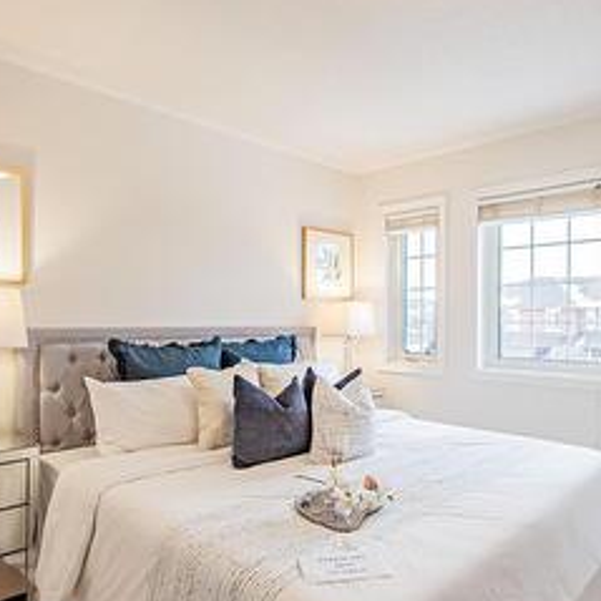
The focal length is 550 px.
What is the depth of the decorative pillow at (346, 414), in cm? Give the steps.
Edge pixels: (325, 378), (325, 462)
Real size ≈ 37.9 cm
Apparent size = 462 − 378 = 84 px
Depth = focal length × real size / apparent size = 550 × 37.9 / 84 = 248.2 cm
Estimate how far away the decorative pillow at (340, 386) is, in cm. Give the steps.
Edge pixels: (310, 390), (373, 399)
Real size ≈ 31.1 cm
Apparent size = √((373 − 310)² + (399 − 390)²) = 64 px
Depth = focal length × real size / apparent size = 550 × 31.1 / 64 = 267.3 cm
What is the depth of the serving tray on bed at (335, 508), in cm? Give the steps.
Edge pixels: (294, 500), (383, 507)
Real size ≈ 28.2 cm
Apparent size = √((383 − 294)² + (507 − 500)²) = 89 px
Depth = focal length × real size / apparent size = 550 × 28.2 / 89 = 174.3 cm
